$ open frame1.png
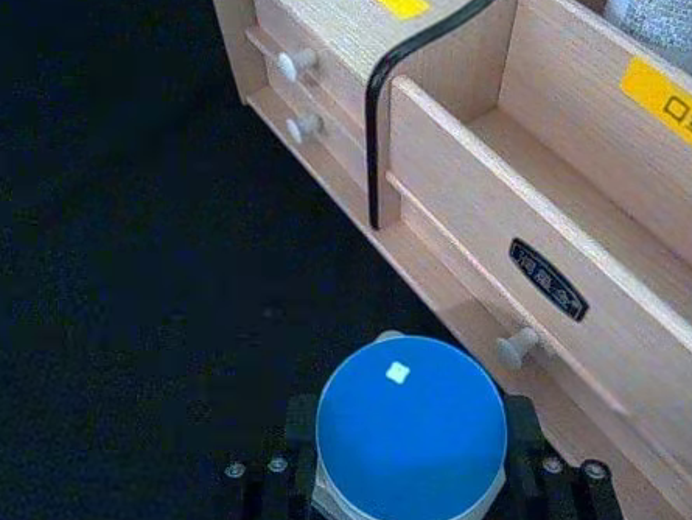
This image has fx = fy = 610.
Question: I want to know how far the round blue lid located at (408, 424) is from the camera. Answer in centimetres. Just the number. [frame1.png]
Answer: 17.3

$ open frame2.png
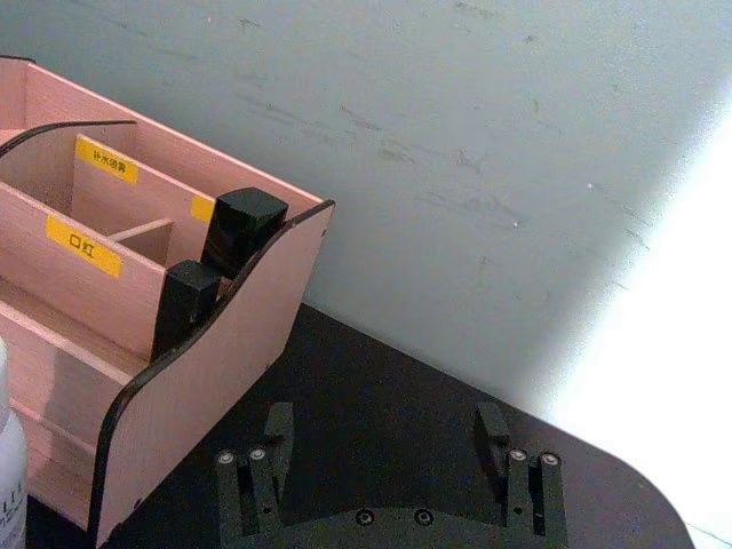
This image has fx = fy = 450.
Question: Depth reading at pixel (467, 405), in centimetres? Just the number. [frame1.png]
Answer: 17.7

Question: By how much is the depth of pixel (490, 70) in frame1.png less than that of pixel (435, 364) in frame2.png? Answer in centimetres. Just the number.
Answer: 22.2

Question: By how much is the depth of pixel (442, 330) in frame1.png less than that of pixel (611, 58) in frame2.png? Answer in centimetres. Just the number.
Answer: 7.2

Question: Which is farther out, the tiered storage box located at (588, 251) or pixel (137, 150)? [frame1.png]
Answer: pixel (137, 150)

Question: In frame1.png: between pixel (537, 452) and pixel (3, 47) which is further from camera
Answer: pixel (3, 47)

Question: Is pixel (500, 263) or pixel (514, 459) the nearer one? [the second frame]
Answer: pixel (514, 459)

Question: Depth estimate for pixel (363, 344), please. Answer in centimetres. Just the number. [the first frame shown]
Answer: 24.6

